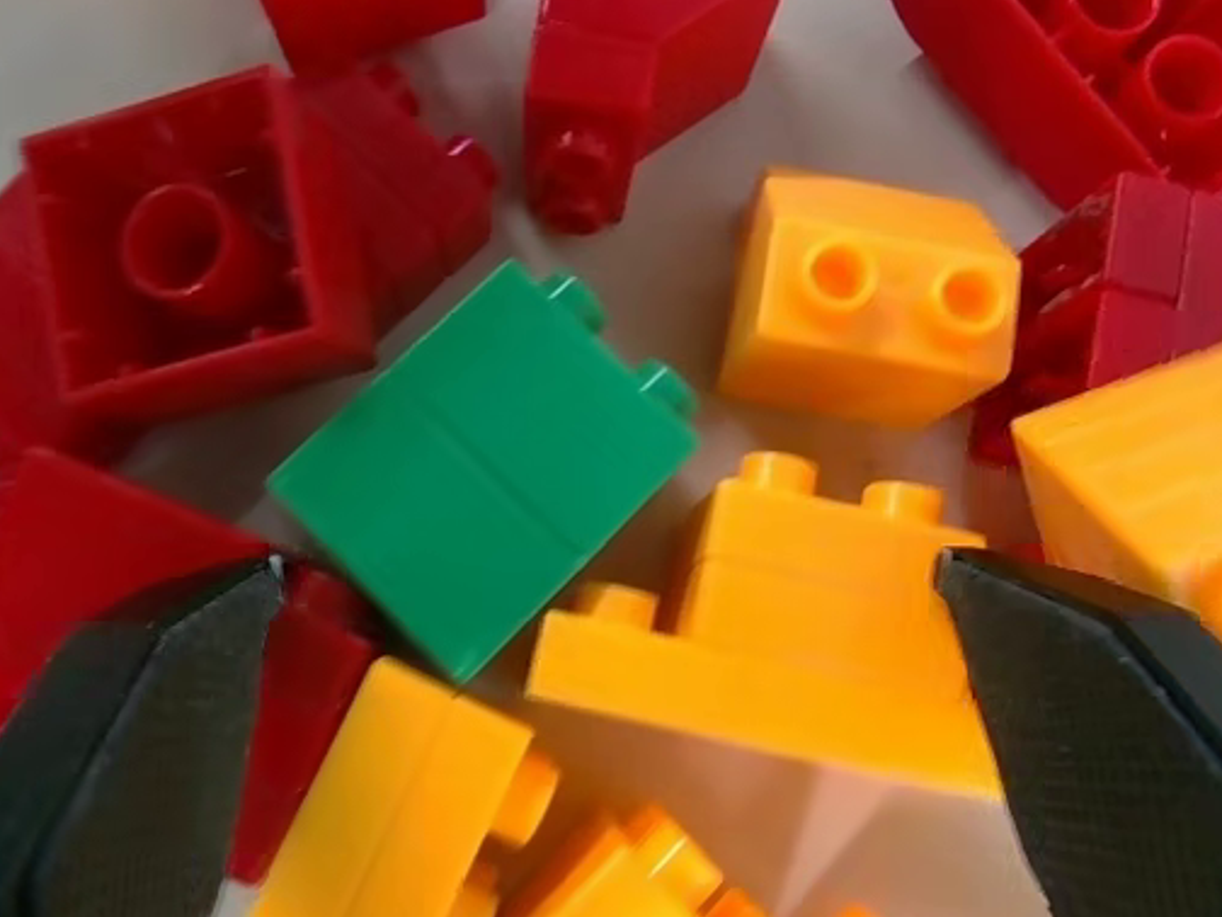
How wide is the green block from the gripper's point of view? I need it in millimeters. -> About 37 millimetres.
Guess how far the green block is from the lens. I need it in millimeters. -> Roughly 105 millimetres.
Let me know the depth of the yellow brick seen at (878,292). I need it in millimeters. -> Somewhere near 108 millimetres.
